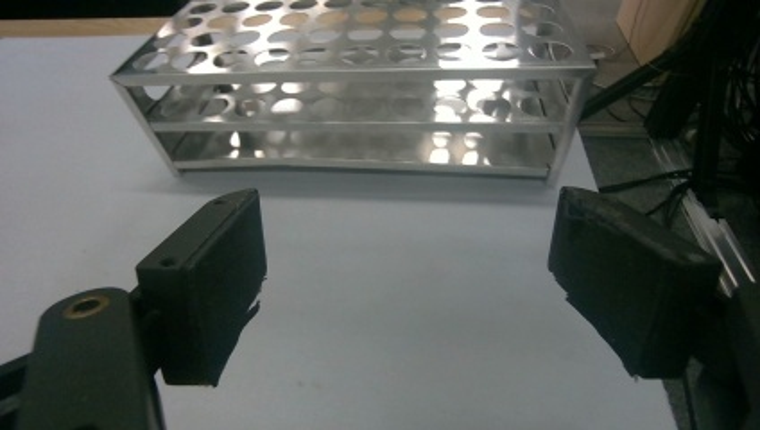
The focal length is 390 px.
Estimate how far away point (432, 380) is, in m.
0.161
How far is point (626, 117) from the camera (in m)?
1.410
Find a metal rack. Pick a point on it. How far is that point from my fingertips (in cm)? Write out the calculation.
Where the fingertips would meet: pixel (410, 244), depth ~ 11.2 cm
Metal rack: pixel (380, 58), depth ~ 19.4 cm
Forward = object depth - fingertip depth = 19.4 - 11.2 = 8.2 cm
Right of the fingertips ~ -0.8 cm
Down from the fingertips ~ -8.7 cm
Straight-line distance = sqrt(forward**2 + right**2 + down**2) = sqrt(8.2**2 + (-0.8)**2 + (-8.7)**2) = 12.0 cm
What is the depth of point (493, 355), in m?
0.166
